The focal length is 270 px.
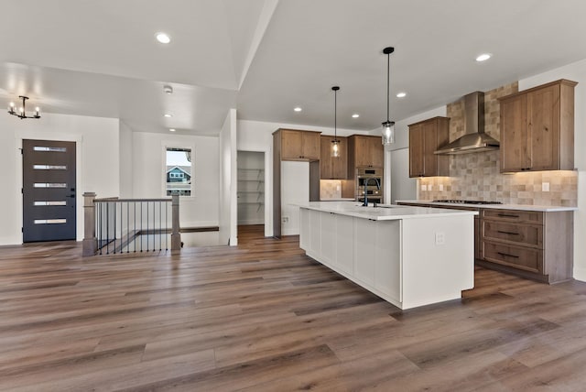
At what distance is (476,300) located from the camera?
2705mm

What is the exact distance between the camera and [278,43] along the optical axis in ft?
9.71

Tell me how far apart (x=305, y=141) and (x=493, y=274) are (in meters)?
4.21

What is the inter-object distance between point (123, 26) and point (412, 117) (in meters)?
5.48

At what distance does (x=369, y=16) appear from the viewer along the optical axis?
250 cm

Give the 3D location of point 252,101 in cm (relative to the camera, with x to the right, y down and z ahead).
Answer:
(-74, -172, 495)

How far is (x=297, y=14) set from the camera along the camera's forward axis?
2457 millimetres

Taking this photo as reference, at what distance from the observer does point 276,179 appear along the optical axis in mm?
6223

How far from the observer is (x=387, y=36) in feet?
9.24

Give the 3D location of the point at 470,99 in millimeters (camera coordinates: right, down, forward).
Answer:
(2949, -1608, 4539)

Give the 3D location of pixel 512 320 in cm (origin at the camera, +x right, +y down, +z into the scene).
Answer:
(185, 105, 230)

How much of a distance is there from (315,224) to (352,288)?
1.29m

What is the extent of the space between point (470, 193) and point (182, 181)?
706 cm

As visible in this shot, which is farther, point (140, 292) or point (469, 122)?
point (469, 122)

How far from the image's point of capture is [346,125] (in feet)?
22.1

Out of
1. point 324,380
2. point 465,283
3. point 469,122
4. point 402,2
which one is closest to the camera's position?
point 324,380

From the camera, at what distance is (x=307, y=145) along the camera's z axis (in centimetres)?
626

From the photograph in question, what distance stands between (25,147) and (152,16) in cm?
457

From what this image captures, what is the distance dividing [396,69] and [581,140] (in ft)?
7.95

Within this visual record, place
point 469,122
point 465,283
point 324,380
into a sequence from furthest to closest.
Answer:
point 469,122 → point 465,283 → point 324,380

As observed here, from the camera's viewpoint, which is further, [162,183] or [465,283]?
[162,183]

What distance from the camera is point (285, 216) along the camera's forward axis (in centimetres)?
670

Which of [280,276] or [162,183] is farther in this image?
[162,183]
